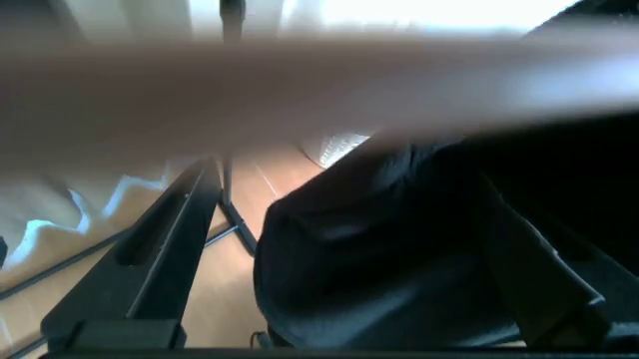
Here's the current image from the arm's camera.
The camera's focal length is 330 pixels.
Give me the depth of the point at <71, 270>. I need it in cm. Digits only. 96
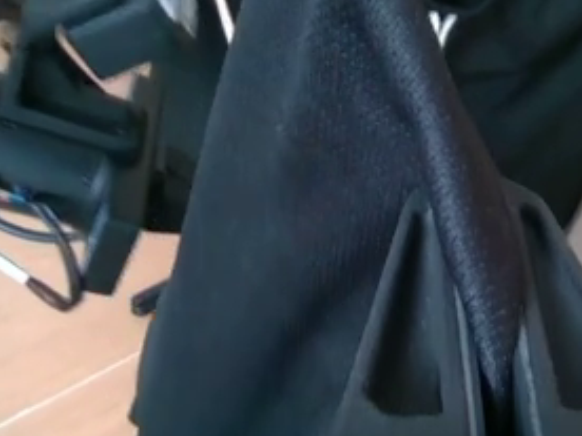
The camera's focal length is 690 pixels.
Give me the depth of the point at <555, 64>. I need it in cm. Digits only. 68
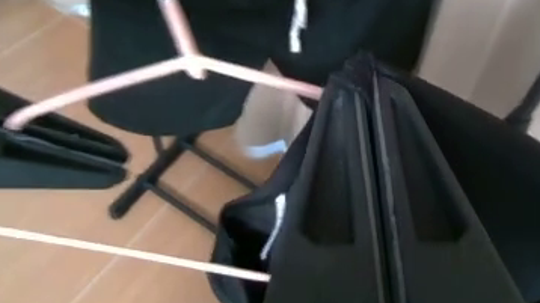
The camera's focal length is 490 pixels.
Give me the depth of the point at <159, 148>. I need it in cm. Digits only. 142
